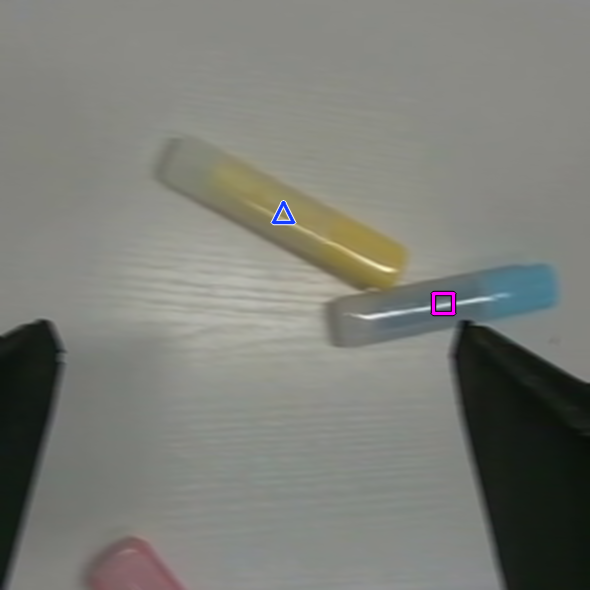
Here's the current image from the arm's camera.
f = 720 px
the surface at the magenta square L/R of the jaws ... right
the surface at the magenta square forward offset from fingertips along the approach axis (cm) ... 12
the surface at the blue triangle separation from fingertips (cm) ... 17
